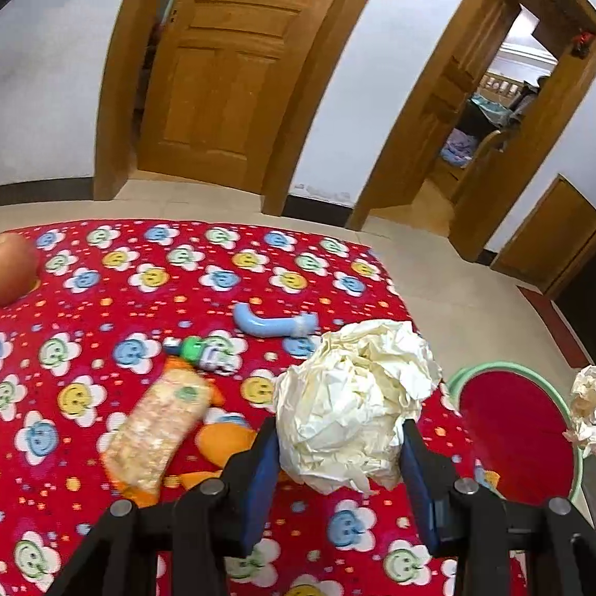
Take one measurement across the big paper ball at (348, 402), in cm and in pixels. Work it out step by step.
Physical size: about 6.5 cm
Opposite edges: (313, 489), (384, 319)
Size in pixels = sqrt((384 - 313)^2 + (489 - 319)^2) = 184 px
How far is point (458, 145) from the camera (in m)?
3.24
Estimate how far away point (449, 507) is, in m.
0.07
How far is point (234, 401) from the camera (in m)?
0.22
